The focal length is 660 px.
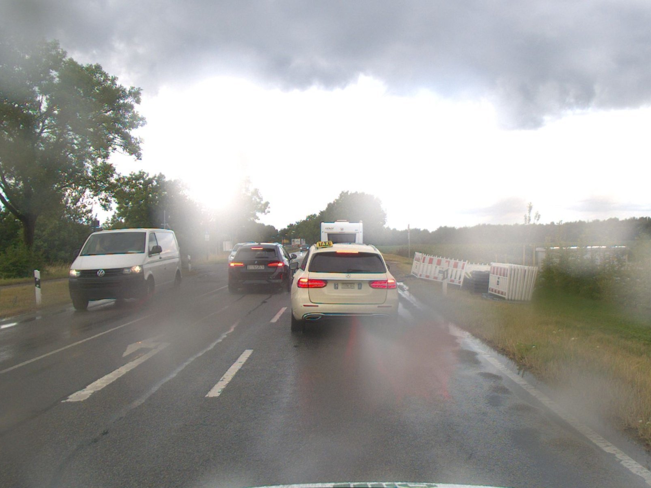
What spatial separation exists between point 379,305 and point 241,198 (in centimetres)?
6958

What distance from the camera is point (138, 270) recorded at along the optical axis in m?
16.8

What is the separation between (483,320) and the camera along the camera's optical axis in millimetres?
11783

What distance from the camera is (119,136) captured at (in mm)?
35566

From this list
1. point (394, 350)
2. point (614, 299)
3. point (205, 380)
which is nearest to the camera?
point (205, 380)

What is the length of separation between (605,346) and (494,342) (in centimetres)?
192

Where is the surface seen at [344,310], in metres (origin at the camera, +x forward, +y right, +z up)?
(10.32, 0.30, -1.00)

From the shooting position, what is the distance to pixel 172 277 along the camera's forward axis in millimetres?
18881

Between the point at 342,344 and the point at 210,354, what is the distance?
214cm

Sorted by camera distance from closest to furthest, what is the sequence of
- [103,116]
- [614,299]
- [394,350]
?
1. [394,350]
2. [614,299]
3. [103,116]

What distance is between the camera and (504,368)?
8.07 meters

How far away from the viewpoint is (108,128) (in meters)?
34.2

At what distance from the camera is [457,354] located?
9199mm

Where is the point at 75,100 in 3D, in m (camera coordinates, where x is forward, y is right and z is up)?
(33.18, -12.44, 6.81)

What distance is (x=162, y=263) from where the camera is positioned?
707 inches

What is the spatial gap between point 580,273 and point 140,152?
1049 inches

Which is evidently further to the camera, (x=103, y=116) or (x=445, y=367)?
(x=103, y=116)

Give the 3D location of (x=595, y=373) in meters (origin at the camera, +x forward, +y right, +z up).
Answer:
(6.91, 2.88, -1.32)

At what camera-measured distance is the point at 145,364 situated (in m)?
8.30

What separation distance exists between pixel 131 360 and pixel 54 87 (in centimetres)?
2762

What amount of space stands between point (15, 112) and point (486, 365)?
3372 centimetres

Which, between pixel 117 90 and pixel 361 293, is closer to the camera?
pixel 361 293

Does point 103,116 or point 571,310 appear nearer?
point 571,310
